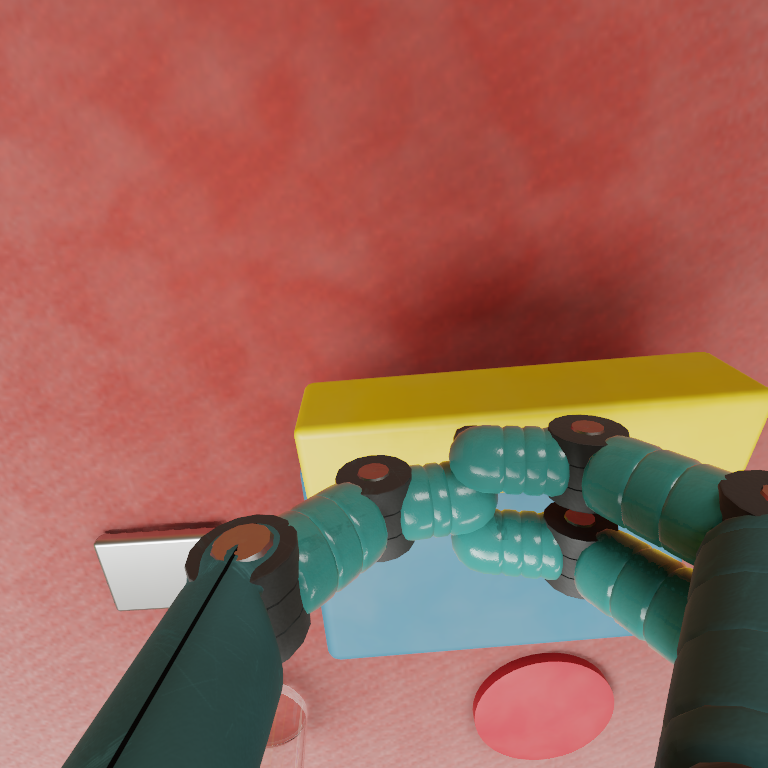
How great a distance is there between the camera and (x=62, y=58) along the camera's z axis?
215 millimetres

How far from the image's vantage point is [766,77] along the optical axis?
0.741ft

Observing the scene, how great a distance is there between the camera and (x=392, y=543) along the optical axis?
9.8 centimetres

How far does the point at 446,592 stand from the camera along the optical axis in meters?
0.229

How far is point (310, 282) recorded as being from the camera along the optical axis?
25.3 centimetres

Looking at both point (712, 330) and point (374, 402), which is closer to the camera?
point (374, 402)

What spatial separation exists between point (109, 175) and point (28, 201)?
0.048 meters

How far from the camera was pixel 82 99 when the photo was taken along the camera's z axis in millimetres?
220

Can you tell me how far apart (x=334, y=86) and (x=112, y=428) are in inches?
9.66

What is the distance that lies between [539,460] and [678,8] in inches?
10.52

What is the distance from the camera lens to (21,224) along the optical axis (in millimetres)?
239

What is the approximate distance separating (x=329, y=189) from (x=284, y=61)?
63mm

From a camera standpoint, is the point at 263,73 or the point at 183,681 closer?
the point at 183,681

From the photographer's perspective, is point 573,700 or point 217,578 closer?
point 217,578

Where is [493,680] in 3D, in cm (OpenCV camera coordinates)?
(9.1, 24.6, 35.4)

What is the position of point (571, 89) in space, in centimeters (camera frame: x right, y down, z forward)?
(9.9, -15.5, 22.5)

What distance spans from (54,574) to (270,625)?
1.150 ft

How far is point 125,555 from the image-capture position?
296 millimetres

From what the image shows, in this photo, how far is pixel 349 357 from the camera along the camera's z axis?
0.268 meters

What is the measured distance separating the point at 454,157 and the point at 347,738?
0.470 meters

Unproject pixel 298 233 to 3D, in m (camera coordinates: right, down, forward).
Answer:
(-0.049, -0.086, 0.244)

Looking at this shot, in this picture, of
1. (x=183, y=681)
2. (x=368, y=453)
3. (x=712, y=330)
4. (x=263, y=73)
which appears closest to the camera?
(x=183, y=681)

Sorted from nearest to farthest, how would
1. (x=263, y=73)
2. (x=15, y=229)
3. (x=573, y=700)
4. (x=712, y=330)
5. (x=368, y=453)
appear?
(x=368, y=453) → (x=263, y=73) → (x=15, y=229) → (x=712, y=330) → (x=573, y=700)
